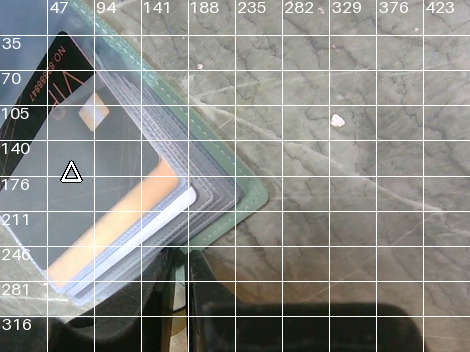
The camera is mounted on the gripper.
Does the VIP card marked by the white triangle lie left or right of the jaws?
left
